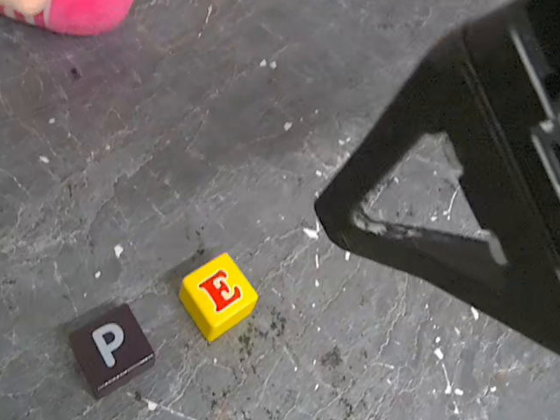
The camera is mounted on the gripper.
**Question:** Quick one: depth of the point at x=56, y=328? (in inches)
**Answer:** 11.2 inches

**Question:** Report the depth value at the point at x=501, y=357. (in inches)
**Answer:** 13.3 inches

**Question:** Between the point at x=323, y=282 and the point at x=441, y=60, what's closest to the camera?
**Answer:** The point at x=441, y=60

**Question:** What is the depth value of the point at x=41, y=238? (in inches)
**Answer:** 12.0 inches

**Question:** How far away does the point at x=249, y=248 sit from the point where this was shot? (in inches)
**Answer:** 13.1 inches

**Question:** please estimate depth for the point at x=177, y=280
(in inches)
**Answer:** 12.3 inches

